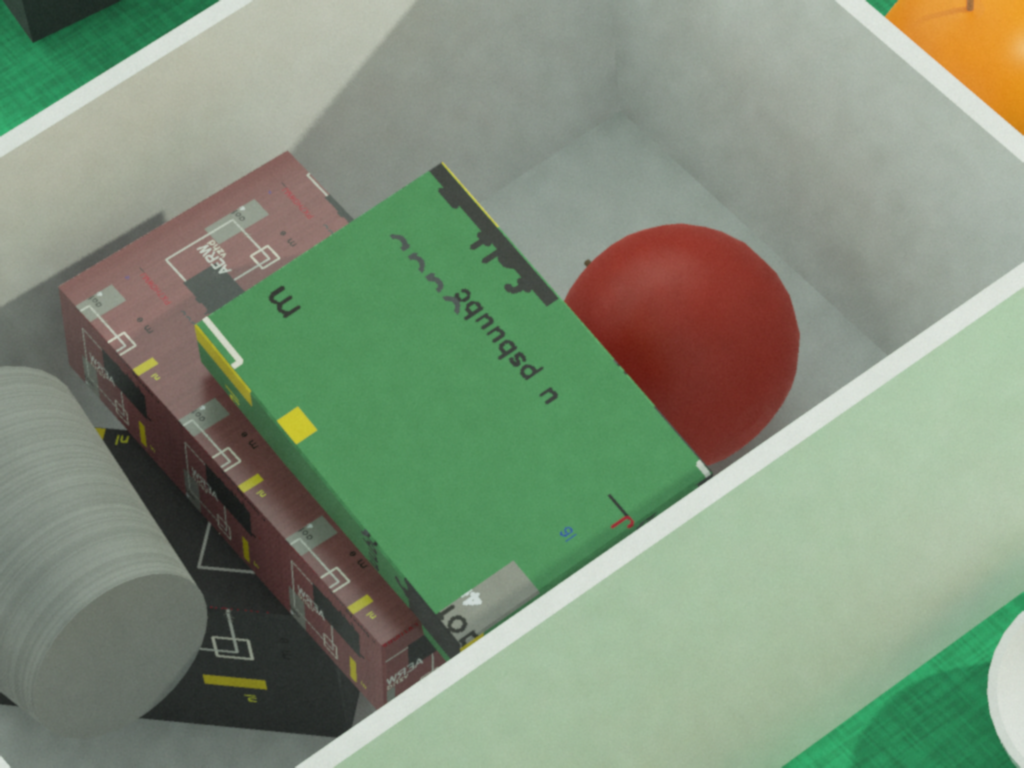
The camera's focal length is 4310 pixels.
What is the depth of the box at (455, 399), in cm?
134.6
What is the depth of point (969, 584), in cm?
141.9
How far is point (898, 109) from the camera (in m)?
1.393
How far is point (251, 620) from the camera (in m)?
1.381
